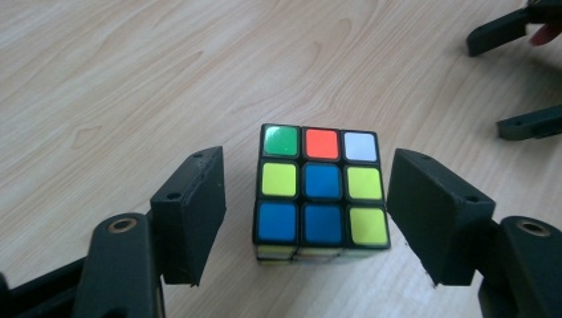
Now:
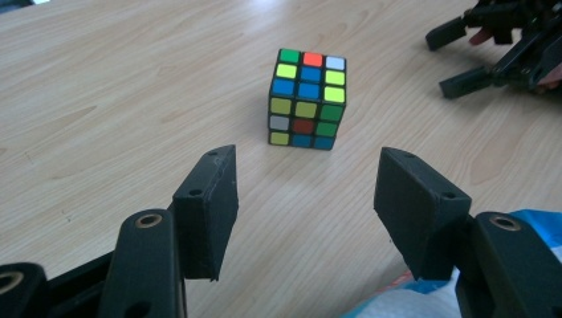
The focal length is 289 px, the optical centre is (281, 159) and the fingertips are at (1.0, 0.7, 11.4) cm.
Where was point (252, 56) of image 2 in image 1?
[219, 93]
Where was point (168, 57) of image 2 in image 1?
[89, 110]
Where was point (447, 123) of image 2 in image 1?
[509, 183]
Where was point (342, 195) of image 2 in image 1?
out of view
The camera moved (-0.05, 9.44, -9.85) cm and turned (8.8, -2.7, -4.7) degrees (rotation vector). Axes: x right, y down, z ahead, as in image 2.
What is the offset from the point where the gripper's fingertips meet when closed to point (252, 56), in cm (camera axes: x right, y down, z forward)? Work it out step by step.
Same point in image 1: (219, 93)
Lens distortion: small
With the camera's turn undone = (219, 93) rotated by (-8.8, 2.7, 4.7) degrees = (238, 135)
Disparity in y = 135 - 56 = 79 px
Pixels from centre = 135 - 159 = -24 px
Depth = (focal length × move down - pixels from centre × move ahead) / disparity = (289 × 9.44 - (-24) × (-9.85)) / 79 = (2728.16 - 236.4) / 79 = 2491.76 / 79 = 31.5 cm
Right of the camera = (x - centre x) × depth / focal length = (252 - 281) × 31.5 / 289 = -3.2 cm
Down from the camera = (y - centre y) × depth / focal length = (56 - 159) × 31.5 / 289 = -11.2 cm
Offset = (right, down, depth) - fingertips = (-3.2, -11.2, 31.5) - (1.0, 0.7, 11.4) = (-4.2, -11.9, 20.1) cm
Between the fingers? no
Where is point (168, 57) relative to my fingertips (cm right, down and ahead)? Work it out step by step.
Same point in image 1: (89, 110)
Lens distortion: small
With the camera's turn undone = (89, 110) rotated by (-8.8, 2.7, 4.7) degrees = (114, 141)
Disparity in y = 141 - 57 = 84 px
Pixels from centre = 141 - 159 = -18 px
Depth = (focal length × move down - pixels from centre × move ahead) / disparity = (289 × 9.44 - (-18) × (-9.85)) / 84 = (2728.16 - 177.3) / 84 = 2550.86 / 84 = 30.4 cm
Right of the camera = (x - centre x) × depth / focal length = (168 - 281) × 30.4 / 289 = -11.9 cm
Down from the camera = (y - centre y) × depth / focal length = (57 - 159) × 30.4 / 289 = -10.7 cm
Offset = (right, down, depth) - fingertips = (-11.9, -10.7, 30.4) - (1.0, 0.7, 11.4) = (-12.9, -11.4, 19.0) cm
Between the fingers? no
